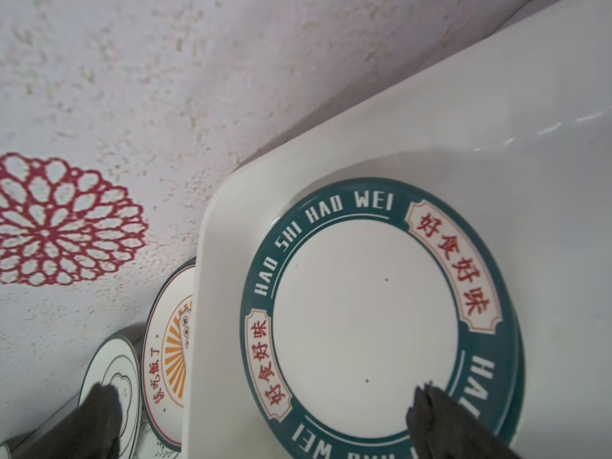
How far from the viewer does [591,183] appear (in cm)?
18.4

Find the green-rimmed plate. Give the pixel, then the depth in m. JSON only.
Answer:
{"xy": [362, 334], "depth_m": 0.215}

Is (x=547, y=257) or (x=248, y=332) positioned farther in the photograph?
(x=248, y=332)

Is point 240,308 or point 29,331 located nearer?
point 240,308

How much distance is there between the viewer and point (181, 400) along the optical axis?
12.57 inches

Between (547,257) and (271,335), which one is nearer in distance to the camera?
(547,257)

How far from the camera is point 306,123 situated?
27.2cm

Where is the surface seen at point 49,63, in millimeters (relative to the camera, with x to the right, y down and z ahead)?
(-152, -92, 165)

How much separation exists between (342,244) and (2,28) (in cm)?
23.4

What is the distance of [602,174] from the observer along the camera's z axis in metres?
0.182

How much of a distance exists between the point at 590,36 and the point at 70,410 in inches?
30.62

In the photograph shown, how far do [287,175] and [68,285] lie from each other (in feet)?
0.904

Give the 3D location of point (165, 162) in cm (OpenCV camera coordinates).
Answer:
(-11.9, -5.3, 24.6)

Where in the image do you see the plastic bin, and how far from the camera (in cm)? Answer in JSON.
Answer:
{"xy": [547, 131], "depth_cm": 19.8}

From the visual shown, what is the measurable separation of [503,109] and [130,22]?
0.224 meters

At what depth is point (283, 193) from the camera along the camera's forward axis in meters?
0.264

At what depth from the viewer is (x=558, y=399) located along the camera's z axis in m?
0.169

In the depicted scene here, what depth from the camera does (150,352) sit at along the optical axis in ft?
1.183

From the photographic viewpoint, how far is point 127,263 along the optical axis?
12.66 inches
